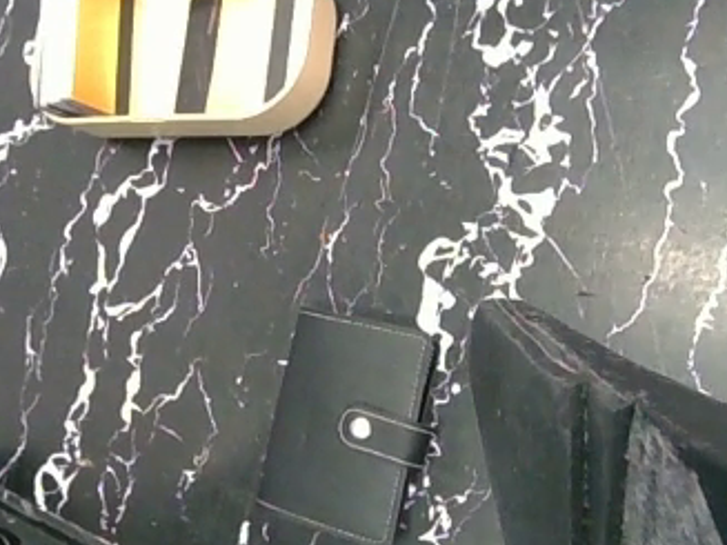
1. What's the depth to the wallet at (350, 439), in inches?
about 16.7 inches
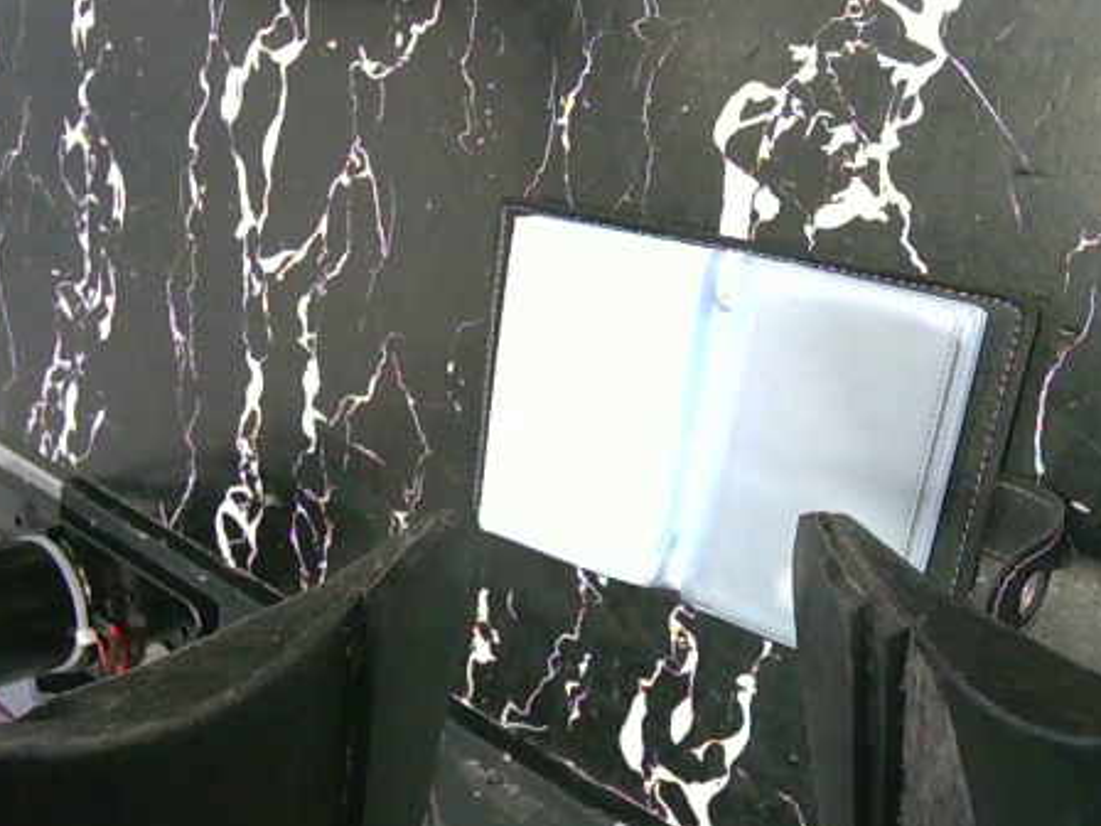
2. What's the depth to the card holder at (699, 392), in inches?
about 10.3 inches
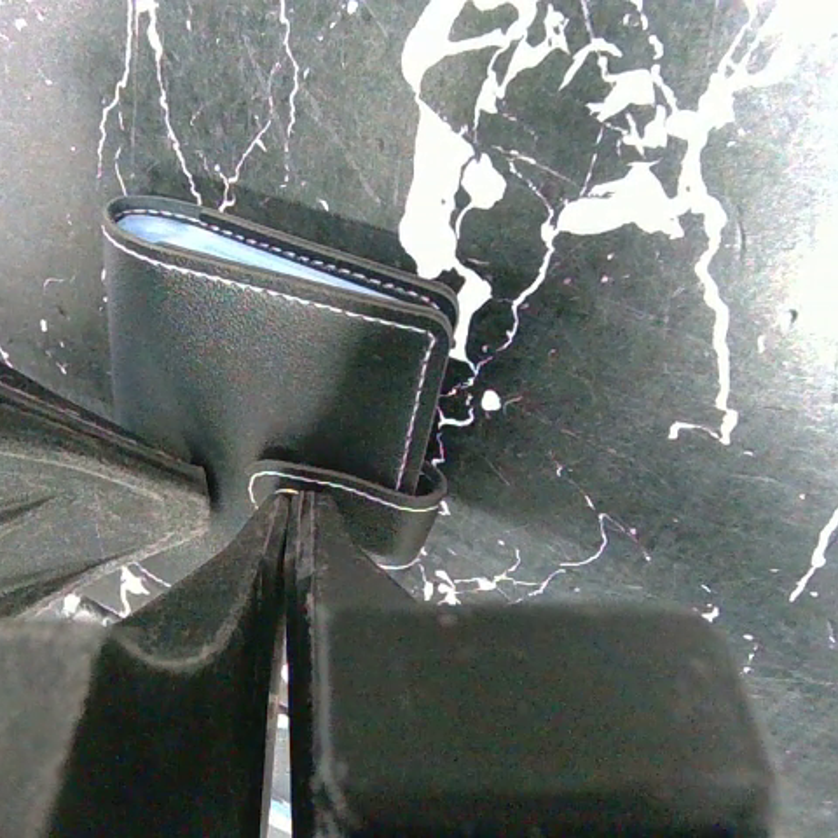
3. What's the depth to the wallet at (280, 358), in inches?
about 5.2 inches
